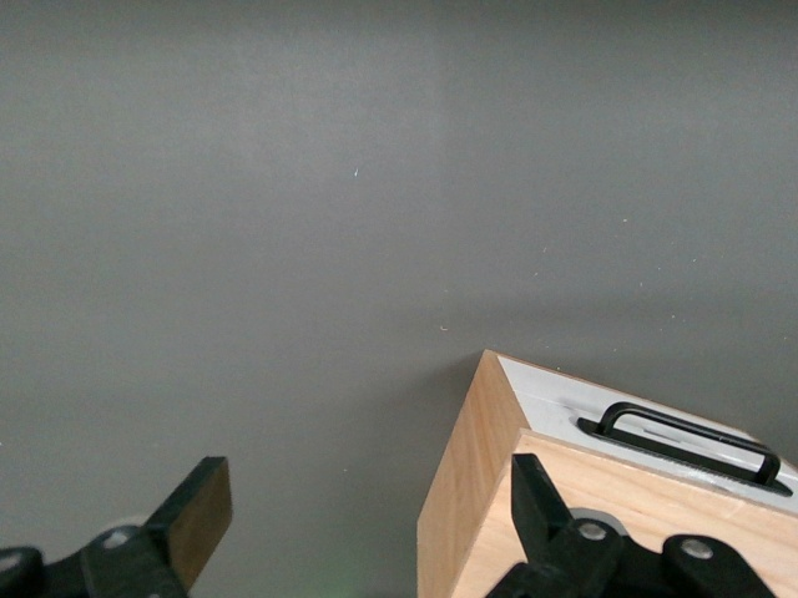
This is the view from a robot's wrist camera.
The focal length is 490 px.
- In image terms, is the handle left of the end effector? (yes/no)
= no
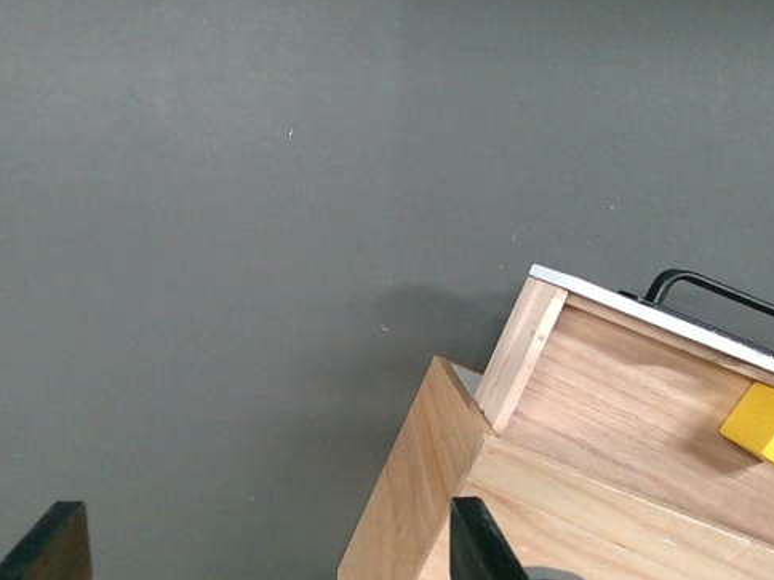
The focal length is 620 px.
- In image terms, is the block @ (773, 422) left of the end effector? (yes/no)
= no
